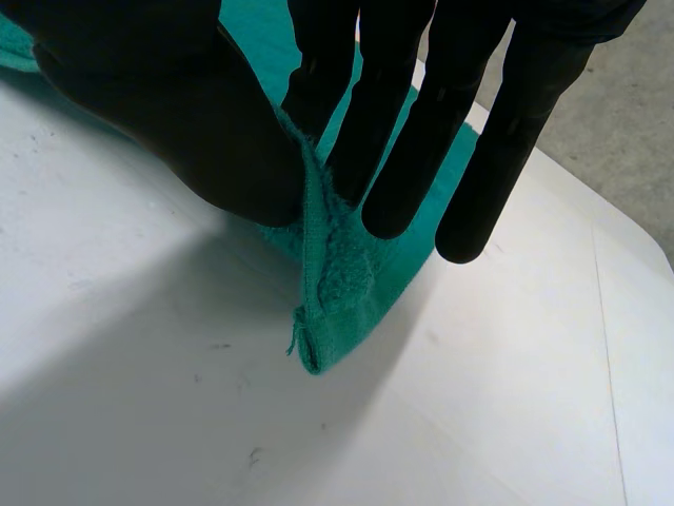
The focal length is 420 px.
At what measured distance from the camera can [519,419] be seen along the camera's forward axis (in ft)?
0.577

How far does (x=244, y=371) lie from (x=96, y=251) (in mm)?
62

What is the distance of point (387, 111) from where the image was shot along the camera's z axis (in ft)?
0.445

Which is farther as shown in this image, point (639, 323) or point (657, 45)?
point (657, 45)

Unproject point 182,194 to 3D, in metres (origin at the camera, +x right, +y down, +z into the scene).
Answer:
(-0.062, -0.023, 0.171)

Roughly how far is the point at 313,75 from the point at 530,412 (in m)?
0.166

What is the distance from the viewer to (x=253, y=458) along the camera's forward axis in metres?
0.114

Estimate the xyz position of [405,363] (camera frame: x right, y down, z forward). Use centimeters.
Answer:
(2.9, 4.5, 16.6)

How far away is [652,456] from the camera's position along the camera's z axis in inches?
8.00

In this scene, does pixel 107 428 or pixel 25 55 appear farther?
pixel 25 55

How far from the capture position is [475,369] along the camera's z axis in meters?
0.184

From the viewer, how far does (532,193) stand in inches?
15.88

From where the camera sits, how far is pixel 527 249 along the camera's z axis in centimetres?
30.2

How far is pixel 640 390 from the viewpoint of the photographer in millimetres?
244

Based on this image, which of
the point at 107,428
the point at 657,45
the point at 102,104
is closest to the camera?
the point at 102,104

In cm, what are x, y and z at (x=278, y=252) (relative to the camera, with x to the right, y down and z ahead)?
(-2.3, 0.1, 17.4)

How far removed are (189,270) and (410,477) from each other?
0.332 ft

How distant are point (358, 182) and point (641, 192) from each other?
58.5 cm

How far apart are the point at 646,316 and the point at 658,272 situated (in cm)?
15.8

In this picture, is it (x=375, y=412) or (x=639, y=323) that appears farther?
(x=639, y=323)

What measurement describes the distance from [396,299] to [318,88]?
9.7 cm

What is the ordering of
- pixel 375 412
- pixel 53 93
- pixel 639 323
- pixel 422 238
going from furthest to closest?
pixel 639 323 → pixel 422 238 → pixel 53 93 → pixel 375 412

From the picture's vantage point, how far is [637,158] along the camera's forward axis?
1.772 feet
